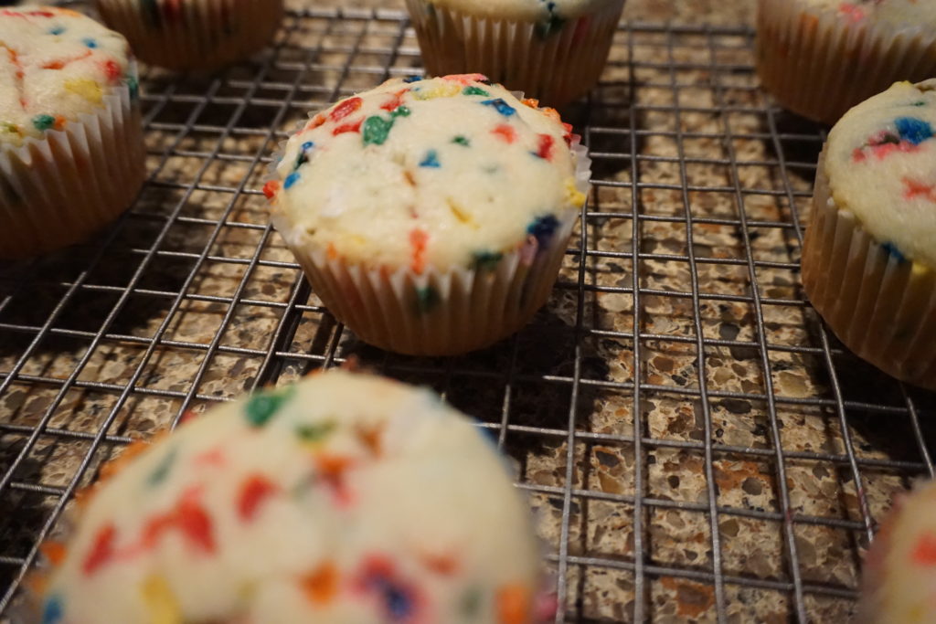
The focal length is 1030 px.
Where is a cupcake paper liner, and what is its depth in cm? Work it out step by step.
Pixel: (436, 291)
Opposite edges: (324, 301), (557, 275)
Size in the image = sqrt((557 - 324)**2 + (301 - 275)**2) = 234 px
True size ~ 5.3 cm
Distance from the camera = focal length * true size / size in the image = 1030 * 5.3 / 234 = 23.3 cm
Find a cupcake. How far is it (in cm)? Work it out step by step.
Pixel: (430, 211)
Opposite edges: (273, 223), (582, 197)
Size in the image = sqrt((582 - 273)**2 + (223 - 197)**2) = 310 px
True size ~ 7.0 cm
Distance from the camera = focal length * true size / size in the image = 1030 * 7.0 / 310 = 23.3 cm
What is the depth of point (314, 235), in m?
0.227
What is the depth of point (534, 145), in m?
0.240
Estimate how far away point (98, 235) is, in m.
0.284
